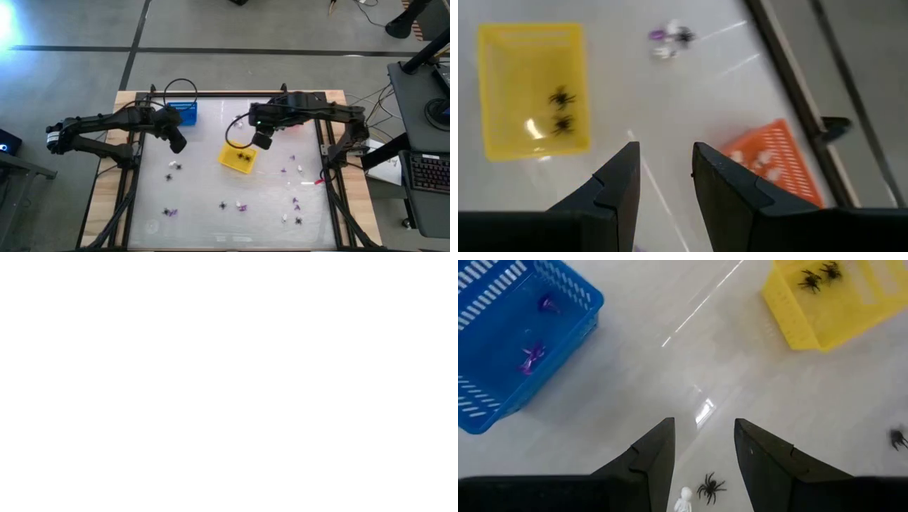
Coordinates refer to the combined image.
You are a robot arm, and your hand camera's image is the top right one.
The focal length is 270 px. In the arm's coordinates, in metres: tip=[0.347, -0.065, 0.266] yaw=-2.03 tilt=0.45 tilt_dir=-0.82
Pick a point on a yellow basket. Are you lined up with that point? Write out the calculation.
Yellow basket: pixel (494, 143)
Spot straight below the gripper: (622, 137)
Error right in the image ≈ -0.148 m
Error up in the image ≈ -0.005 m
Image right, in the arm's axes = (cos(yaw), sin(yaw)) = (cos(-2.03), sin(-2.03)) = (-0.443, -0.896)
Image up, in the arm's axes = (-sin(yaw), cos(yaw)) = (0.896, -0.443)
Move = error right × image right + error up × image up = -0.148 × (-0.443, -0.896) + (-0.005) × (0.896, -0.443) = (0.061, 0.135) m
Target = tip + move = (0.347, -0.065) + (0.061, 0.135) = (0.408, 0.070) m
Length of the move = √(0.061² + 0.135²) = 0.148 m
Lined up (within 0.02 m)? 0.148 ≥ 0.02, so no
